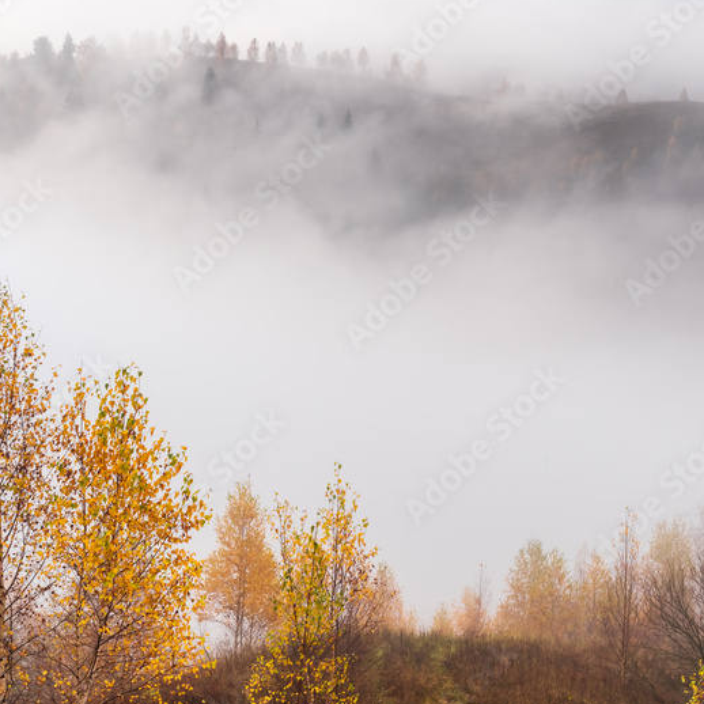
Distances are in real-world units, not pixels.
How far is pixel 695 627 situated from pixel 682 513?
64307 mm

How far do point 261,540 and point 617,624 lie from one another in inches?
970

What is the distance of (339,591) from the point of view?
21763 mm

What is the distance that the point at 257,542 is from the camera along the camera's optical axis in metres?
54.4

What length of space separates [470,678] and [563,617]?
48030 mm

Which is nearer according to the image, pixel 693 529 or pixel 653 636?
pixel 653 636

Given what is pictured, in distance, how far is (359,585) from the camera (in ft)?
76.4

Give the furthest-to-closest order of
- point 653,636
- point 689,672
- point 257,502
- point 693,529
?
1. point 693,529
2. point 257,502
3. point 653,636
4. point 689,672

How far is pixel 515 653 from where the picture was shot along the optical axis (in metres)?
40.4

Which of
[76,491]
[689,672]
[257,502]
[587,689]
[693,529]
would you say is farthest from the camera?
[693,529]

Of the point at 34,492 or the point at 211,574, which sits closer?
the point at 34,492

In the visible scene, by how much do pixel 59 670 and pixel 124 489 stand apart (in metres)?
5.45

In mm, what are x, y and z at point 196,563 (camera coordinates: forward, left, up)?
(15031, 3233, -4242)

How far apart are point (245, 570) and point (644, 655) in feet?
86.2

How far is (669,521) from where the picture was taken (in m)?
83.2

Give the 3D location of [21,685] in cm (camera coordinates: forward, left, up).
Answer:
(1995, 895, -884)

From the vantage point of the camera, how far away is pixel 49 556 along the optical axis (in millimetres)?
16069

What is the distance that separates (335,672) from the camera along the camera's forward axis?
18993 millimetres

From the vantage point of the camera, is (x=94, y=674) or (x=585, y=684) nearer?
(x=94, y=674)

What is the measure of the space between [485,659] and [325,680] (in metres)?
21.9

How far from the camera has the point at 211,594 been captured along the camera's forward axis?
53536 mm

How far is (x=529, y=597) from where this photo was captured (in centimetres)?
7973

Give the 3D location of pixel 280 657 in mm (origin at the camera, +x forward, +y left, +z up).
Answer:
(17882, 1774, -7136)
